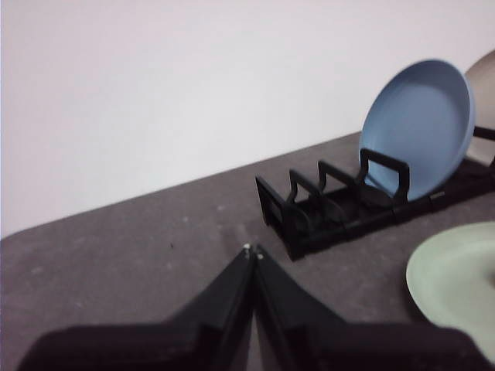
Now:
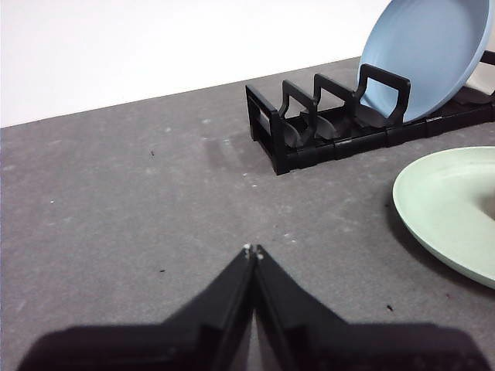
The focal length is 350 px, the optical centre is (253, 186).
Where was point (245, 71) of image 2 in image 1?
[254, 155]
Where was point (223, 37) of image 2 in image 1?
[232, 128]
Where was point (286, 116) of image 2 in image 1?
[296, 200]
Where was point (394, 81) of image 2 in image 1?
[393, 164]
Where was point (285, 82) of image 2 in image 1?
[291, 171]
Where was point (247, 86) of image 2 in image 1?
[256, 178]
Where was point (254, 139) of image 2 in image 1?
[267, 224]
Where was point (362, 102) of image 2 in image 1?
[366, 181]
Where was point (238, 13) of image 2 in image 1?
[244, 107]
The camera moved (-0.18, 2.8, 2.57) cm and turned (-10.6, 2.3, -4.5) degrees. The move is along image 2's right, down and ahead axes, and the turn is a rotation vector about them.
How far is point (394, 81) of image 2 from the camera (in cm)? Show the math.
Match in image 1: (393, 164)
Lens distortion: small
Without the rotation = (393, 164) rotated by (10.6, -2.3, 4.5) degrees = (384, 109)
Disparity in y = 109 − 81 = 28 px
Pixels from centre = 109 − 186 = -77 px
Depth = (focal length × move down − pixels from centre × move ahead) / disparity = (350 × 2.8 − (-77) × 2.57) / 28 = (980 − (-197.89)) / 28 = 1177.89 / 28 = 42.1 cm
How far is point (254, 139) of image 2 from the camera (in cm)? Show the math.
Match in image 1: (267, 224)
Lens distortion: small
Without the rotation = (267, 224) rotated by (10.6, -2.3, 4.5) degrees = (252, 160)
Disparity in y = 160 − 139 = 21 px
Pixels from centre = 160 − 186 = -26 px
Depth = (focal length × move down − pixels from centre × move ahead) / disparity = (350 × 2.8 − (-26) × 2.57) / 21 = (980 − (-66.82)) / 21 = 1046.82 / 21 = 49.8 cm
